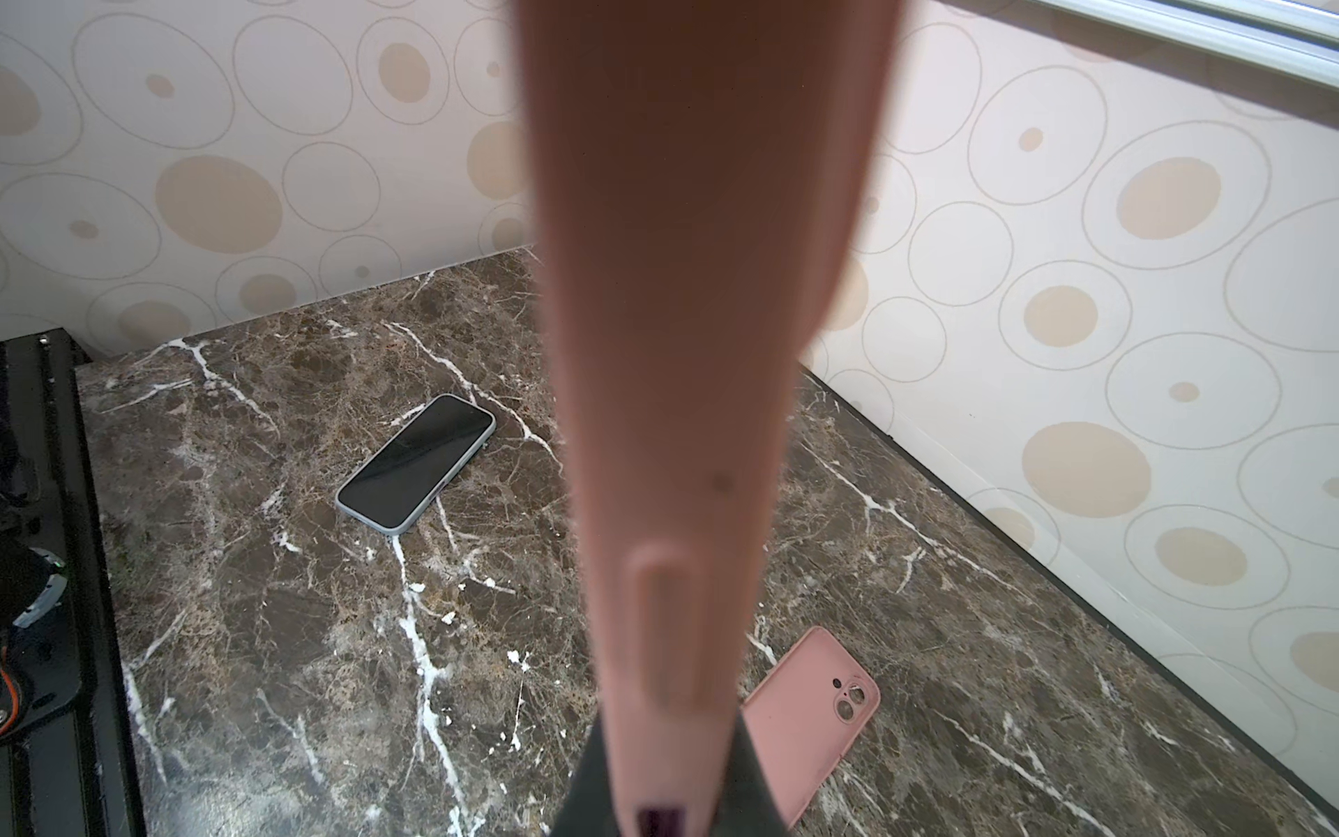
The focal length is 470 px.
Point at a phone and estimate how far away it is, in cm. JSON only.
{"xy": [406, 472], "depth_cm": 45.9}
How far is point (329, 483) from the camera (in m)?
0.444
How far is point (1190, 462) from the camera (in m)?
0.429
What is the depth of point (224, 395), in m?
0.486
